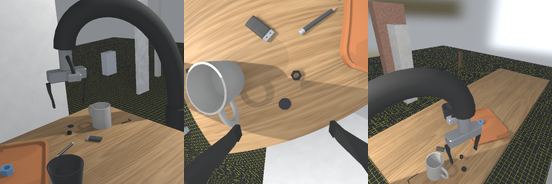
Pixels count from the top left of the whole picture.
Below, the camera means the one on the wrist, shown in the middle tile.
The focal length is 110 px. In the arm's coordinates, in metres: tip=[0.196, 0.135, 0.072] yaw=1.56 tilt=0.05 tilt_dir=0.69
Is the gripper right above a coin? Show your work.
Coin: pixel (284, 103)
Spot straight below the gripper: (282, 103)
Offset right in the image ≈ 0.004 m
Offset up in the image ≈ 0.000 m
Image right, in the arm's axes = (cos(yaw), sin(yaw)) = (cos(1.56), sin(1.56)) = (0.011, 1.000)
Image up, in the arm's axes = (-sin(yaw), cos(yaw)) = (-1.000, 0.011)
Move = offset right * image right + offset up * image up = 0.004 * (0.011, 1.000) + 0.000 * (-1.000, 0.011) = (0.000, 0.004) m
New position = tip + move = (0.196, 0.135) + (0.000, 0.004) = (0.196, 0.139) m
Distance to move = sqrt(0.000^2 + 0.004^2) = 0.004 m
Lined up (within 0.02 m)? 0.004 < 0.02, so yes
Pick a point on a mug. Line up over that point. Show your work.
Mug: pixel (212, 89)
Spot straight below the gripper: (282, 103)
Offset right in the image ≈ -0.132 m
Offset up in the image ≈ 0.034 m
Image right, in the arm's axes = (cos(yaw), sin(yaw)) = (cos(1.56), sin(1.56)) = (0.011, 1.000)
Image up, in the arm's axes = (-sin(yaw), cos(yaw)) = (-1.000, 0.011)
Move = offset right * image right + offset up * image up = -0.132 * (0.011, 1.000) + 0.034 * (-1.000, 0.011) = (-0.035, -0.132) m
New position = tip + move = (0.196, 0.135) + (-0.035, -0.132) = (0.161, 0.003) m
Distance to move = sqrt((-0.035)^2 + (-0.132)^2) = 0.137 m
Already lined up (within 0.02 m)? 0.137 >= 0.02, so no
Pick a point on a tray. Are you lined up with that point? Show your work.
Tray: pixel (366, 28)
Spot straight below the gripper: (282, 103)
Offset right in the image ≈ 0.189 m
Offset up in the image ≈ 0.151 m
Image right, in the arm's axes = (cos(yaw), sin(yaw)) = (cos(1.56), sin(1.56)) = (0.011, 1.000)
Image up, in the arm's axes = (-sin(yaw), cos(yaw)) = (-1.000, 0.011)
Move = offset right * image right + offset up * image up = 0.189 * (0.011, 1.000) + 0.151 * (-1.000, 0.011) = (-0.149, 0.191) m
New position = tip + move = (0.196, 0.135) + (-0.149, 0.191) = (0.047, 0.326) m
Distance to move = sqrt((-0.149)^2 + 0.191^2) = 0.242 m
Lined up (within 0.02 m)? 0.242 >= 0.02, so no
